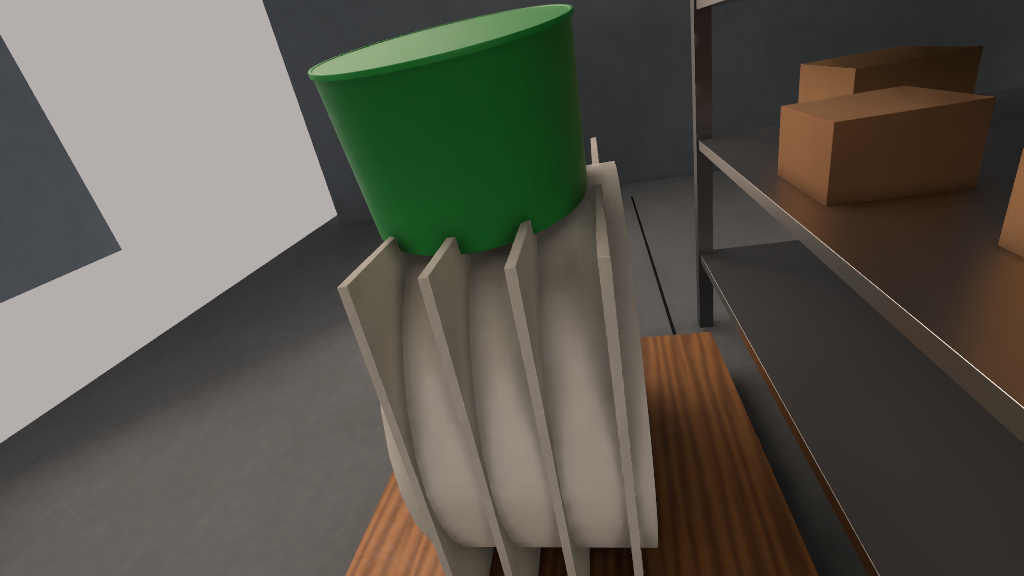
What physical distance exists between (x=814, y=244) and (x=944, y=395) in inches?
23.56

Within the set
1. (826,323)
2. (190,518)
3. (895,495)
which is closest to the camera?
(895,495)

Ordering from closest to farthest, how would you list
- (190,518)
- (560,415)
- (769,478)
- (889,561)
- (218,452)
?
(560,415) < (889,561) < (769,478) < (190,518) < (218,452)

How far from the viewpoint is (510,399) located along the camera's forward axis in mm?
774

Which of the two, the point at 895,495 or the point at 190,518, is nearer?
the point at 895,495

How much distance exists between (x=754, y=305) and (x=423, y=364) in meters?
1.298

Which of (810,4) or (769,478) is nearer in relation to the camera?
(769,478)

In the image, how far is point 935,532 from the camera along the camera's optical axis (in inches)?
34.21

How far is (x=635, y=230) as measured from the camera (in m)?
3.521

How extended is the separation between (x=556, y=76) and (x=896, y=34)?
4.697 m

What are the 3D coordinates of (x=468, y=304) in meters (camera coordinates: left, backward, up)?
(0.073, -0.808, -0.028)

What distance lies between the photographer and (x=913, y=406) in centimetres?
113.5

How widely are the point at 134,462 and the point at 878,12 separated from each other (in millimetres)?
5709

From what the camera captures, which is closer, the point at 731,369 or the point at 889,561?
the point at 889,561

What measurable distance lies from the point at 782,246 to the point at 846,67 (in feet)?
2.676

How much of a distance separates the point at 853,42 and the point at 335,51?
4492 millimetres

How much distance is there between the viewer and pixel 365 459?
185.6 centimetres

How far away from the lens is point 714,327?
222.3cm

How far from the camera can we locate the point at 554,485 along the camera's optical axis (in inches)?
30.81

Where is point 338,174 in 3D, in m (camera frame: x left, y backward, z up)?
(1.823, -5.043, 1.192)

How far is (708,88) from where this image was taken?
179.4 cm

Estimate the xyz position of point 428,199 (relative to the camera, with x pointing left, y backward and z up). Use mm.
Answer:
(129, -742, 137)

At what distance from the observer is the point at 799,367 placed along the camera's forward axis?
132.8 centimetres
